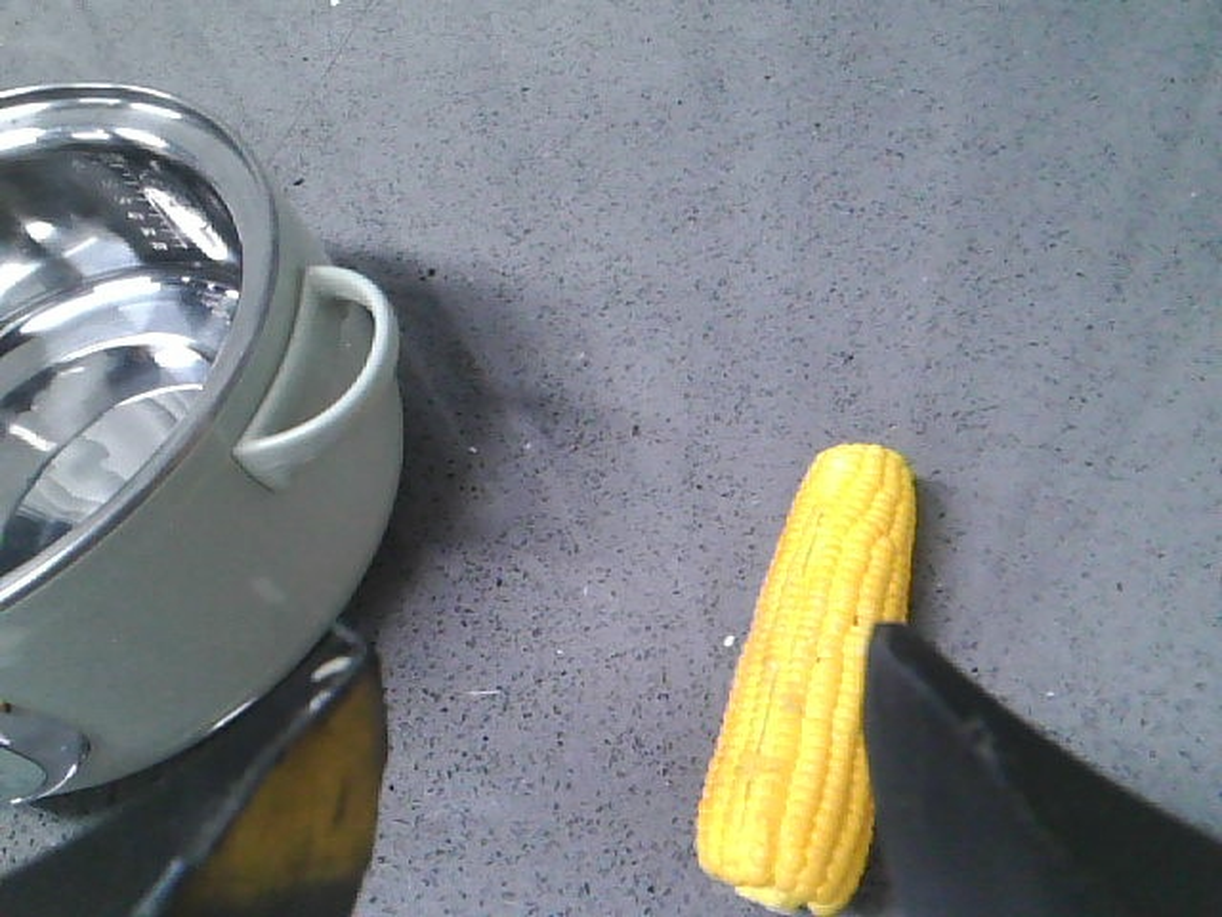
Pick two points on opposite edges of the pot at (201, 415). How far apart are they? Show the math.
True size ≈ 22.4 cm
Opposite edges: (200, 113), (200, 738)
Apparent size = 738 - 113 = 625 px
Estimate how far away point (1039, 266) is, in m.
0.420
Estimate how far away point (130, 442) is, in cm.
41.0
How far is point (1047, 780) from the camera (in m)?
0.080
